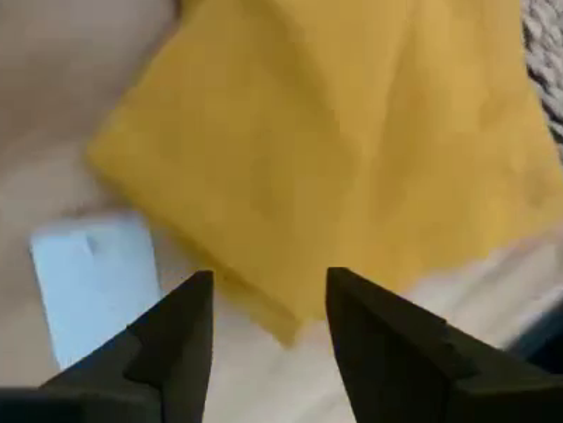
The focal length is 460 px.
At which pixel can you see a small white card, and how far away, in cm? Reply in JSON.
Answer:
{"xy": [97, 285], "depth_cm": 13.9}

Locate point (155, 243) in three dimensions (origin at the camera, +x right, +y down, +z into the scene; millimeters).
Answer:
(-41, 10, 143)

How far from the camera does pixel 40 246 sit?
0.127 meters

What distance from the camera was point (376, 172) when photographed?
0.160 m

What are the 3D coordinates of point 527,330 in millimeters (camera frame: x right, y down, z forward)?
(136, 67, 269)

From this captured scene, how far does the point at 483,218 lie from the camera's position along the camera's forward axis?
0.191 m

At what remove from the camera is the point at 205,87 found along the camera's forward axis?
128mm

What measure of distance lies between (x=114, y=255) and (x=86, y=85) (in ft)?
0.171

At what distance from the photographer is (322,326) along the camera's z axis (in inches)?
7.61

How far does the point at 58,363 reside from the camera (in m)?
0.142

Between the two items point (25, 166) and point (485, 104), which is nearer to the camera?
point (25, 166)

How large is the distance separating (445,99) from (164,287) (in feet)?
0.382

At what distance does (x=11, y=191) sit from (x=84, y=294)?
0.039 metres

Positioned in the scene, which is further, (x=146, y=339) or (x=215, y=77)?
(x=215, y=77)

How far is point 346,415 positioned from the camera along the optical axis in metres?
0.223

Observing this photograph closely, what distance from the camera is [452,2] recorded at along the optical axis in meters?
0.157

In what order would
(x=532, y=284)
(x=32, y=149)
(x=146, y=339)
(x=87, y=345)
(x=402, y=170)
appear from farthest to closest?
(x=532, y=284), (x=402, y=170), (x=87, y=345), (x=32, y=149), (x=146, y=339)

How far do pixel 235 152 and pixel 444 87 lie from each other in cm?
7.9
